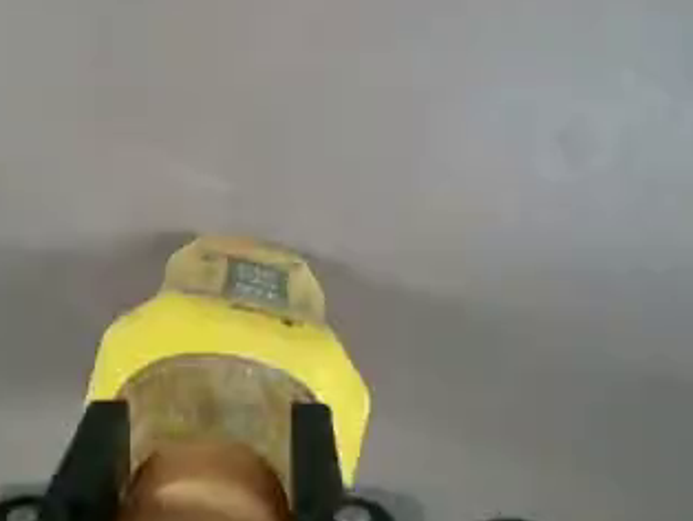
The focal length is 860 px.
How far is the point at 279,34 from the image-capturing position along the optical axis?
350mm

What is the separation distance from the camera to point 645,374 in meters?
0.397

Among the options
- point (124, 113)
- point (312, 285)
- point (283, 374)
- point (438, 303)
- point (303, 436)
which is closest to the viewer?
point (303, 436)

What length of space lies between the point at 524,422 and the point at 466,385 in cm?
3.1

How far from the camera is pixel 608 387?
1.297 feet

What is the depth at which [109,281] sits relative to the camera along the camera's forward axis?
353 mm

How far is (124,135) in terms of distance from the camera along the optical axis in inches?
13.62

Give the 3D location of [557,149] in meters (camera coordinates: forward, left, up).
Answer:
(0.376, -0.090, 0.049)

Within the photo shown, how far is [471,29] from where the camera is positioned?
363 millimetres

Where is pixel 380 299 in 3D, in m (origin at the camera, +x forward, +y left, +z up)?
(0.373, -0.014, -0.016)

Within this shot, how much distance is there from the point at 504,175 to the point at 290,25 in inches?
4.40

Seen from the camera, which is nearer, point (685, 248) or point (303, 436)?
point (303, 436)

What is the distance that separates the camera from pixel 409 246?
14.65 inches

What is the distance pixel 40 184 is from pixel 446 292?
7.00 inches

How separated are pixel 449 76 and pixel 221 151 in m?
0.102

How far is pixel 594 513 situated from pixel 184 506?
30.8cm

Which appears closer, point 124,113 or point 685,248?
point 124,113

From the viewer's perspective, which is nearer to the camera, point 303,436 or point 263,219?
point 303,436

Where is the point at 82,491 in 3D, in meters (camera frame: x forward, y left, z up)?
(0.120, 0.037, -0.032)

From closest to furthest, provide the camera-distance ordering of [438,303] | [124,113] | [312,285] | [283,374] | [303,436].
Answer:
[303,436], [283,374], [312,285], [124,113], [438,303]

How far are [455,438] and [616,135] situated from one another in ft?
0.487

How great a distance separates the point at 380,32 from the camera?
357 mm

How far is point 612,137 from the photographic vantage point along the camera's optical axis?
380 millimetres
